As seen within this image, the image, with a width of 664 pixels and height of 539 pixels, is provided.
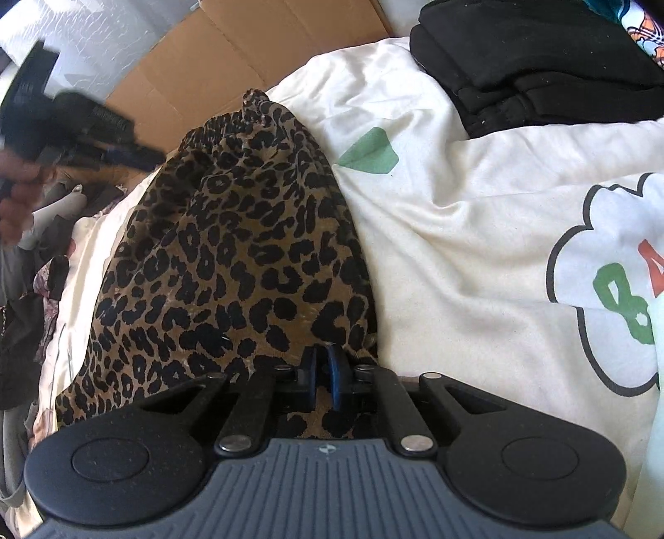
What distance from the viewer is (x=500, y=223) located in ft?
0.45

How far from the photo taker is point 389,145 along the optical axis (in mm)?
210

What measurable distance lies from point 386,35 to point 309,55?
12.8cm

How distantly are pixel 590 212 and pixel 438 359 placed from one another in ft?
0.37

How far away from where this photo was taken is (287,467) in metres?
0.05

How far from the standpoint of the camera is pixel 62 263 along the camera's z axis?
496mm

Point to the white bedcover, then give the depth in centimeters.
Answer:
(457, 228), 14.8 centimeters

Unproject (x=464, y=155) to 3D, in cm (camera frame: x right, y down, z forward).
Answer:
(9.0, -8.2, 17.9)

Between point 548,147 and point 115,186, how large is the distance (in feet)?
3.04

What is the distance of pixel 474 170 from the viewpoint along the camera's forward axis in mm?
171

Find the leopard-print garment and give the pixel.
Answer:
[233, 257]

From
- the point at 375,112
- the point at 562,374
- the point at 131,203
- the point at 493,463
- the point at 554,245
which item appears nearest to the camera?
the point at 493,463

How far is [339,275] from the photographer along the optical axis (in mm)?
168

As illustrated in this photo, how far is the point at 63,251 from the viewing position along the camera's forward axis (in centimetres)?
51.5

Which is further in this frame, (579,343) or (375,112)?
(375,112)

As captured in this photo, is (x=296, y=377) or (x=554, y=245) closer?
(x=296, y=377)

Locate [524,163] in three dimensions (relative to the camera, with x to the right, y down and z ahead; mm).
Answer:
(123, -73, 156)

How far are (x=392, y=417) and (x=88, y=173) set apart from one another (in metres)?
1.01

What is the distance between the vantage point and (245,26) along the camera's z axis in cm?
35.4
